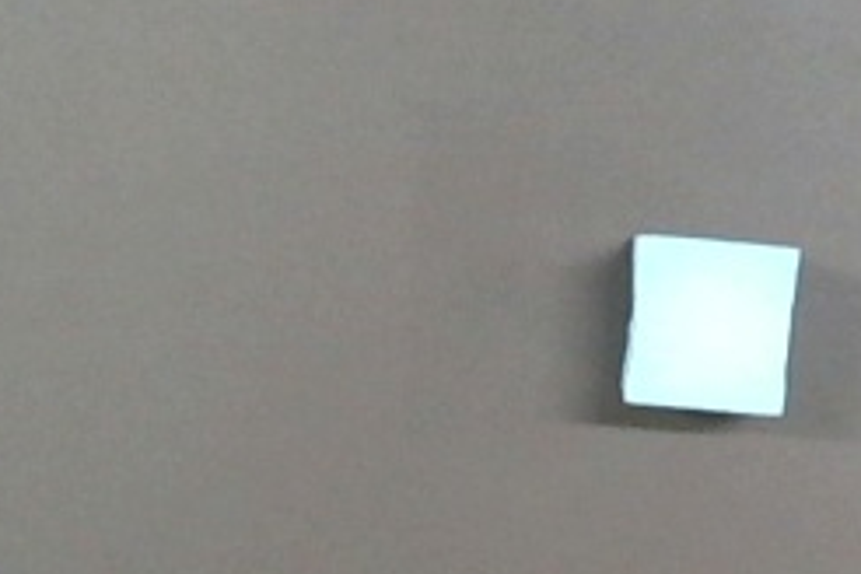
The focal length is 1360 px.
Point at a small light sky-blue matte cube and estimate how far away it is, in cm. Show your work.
Position in the image: (712, 302)
Edge pixels: (702, 411), (718, 244)
Size in pixels = √((718 - 702)² + (411 - 244)²) = 168 px
Real size ≈ 6.1 cm
Distance from the camera = focal length × real size / size in pixels = 1360 × 6.1 / 168 = 49.4 cm
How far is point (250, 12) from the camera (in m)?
0.545
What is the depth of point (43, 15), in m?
0.550
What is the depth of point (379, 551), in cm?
58.1
